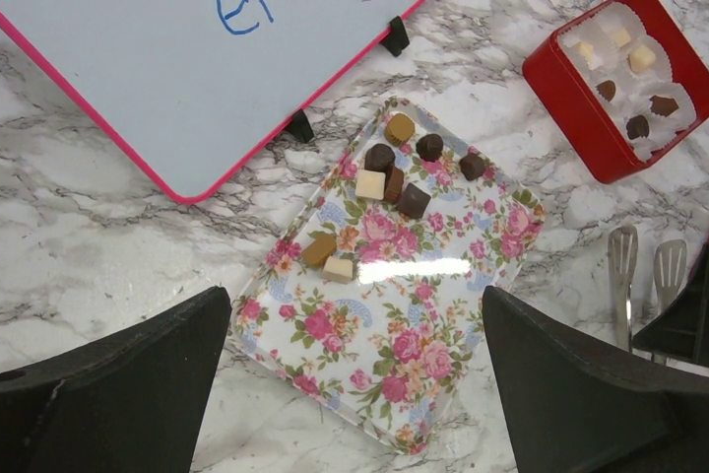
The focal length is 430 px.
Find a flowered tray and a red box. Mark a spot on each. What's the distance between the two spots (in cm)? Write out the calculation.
Flowered tray: pixel (369, 342), depth ≈ 39.6 cm
Red box: pixel (552, 76), depth ≈ 47.9 cm
Gap in the image plane ≈ 34.8 cm
Depth gap = 47.9 - 39.6 = 8.3 cm
Straight-line distance = √(gap in the image plane² + depth gap²) = √(34.8² + 8.3²) = 35.8 cm
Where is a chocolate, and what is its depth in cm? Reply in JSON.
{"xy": [430, 143], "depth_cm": 43.7}
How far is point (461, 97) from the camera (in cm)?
48.2
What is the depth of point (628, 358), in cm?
8.5
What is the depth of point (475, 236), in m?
0.447
